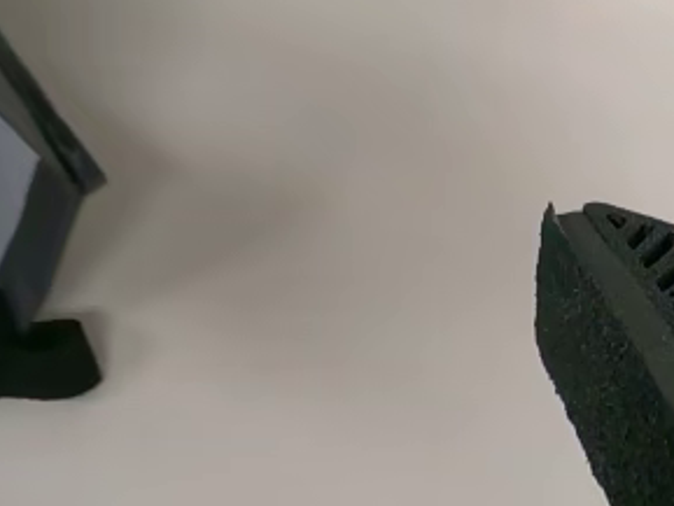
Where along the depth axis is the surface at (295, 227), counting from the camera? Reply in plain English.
About 388 millimeters.
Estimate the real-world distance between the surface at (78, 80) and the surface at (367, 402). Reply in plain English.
Approximately 202 millimeters.
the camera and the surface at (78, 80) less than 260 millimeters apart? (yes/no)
No.
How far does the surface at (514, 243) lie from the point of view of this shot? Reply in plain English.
Looks like 388 millimeters.
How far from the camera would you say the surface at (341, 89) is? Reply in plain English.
That's 423 millimeters.
